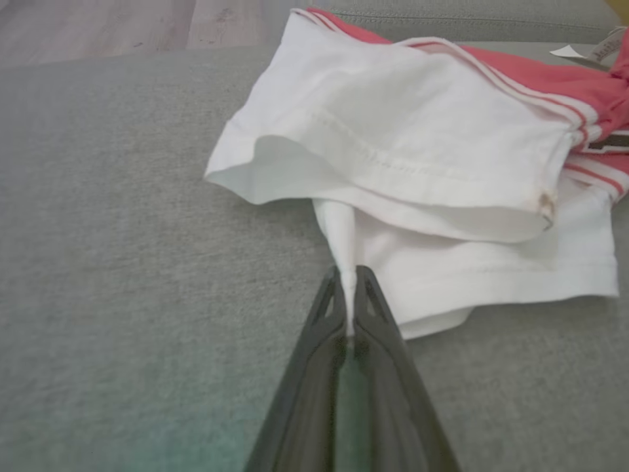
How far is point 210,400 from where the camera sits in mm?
92

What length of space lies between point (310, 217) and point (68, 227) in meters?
0.093

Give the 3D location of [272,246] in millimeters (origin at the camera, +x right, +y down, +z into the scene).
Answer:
(-15, 4, 123)

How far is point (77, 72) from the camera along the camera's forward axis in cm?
22.0

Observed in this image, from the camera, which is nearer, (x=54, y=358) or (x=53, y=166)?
(x=54, y=358)

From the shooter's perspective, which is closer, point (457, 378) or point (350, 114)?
point (457, 378)

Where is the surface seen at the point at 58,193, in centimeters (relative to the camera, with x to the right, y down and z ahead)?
(-10.7, -1.8, 14.4)

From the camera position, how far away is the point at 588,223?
0.111 metres

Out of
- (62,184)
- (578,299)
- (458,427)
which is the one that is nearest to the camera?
(458,427)

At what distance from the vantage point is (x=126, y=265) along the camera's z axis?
0.119 m

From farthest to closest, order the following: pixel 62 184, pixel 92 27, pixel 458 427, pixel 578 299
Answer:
pixel 92 27, pixel 62 184, pixel 578 299, pixel 458 427

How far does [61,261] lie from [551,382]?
0.565ft

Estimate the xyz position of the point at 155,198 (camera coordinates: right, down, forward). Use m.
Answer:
(-0.064, -0.015, 0.139)

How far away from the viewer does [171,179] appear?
5.73 inches

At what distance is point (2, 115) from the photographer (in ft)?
0.622

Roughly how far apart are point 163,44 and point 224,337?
122.5cm

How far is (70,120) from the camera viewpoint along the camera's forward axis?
7.12 inches

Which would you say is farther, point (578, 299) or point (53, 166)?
point (53, 166)

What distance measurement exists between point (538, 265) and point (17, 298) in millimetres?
178

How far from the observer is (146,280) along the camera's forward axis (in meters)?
0.115

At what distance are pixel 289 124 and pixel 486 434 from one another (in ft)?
0.382

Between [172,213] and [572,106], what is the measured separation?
0.548 feet

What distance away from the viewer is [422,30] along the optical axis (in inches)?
16.50
